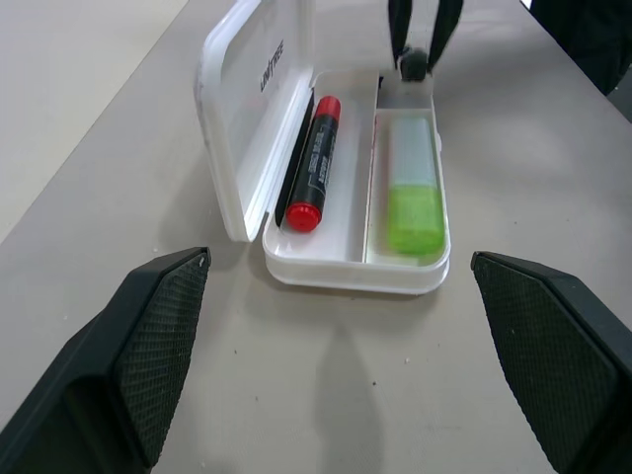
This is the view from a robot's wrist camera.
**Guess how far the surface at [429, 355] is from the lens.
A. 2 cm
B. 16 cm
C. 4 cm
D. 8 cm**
B.

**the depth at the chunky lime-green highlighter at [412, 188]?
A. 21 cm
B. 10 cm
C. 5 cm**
A.

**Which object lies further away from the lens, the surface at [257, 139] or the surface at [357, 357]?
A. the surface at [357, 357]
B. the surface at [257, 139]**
B.

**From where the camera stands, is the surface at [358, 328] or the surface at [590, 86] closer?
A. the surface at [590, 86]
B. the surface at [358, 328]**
B.

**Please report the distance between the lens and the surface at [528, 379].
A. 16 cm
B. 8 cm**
B.

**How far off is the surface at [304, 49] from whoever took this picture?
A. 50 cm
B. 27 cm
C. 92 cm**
B.

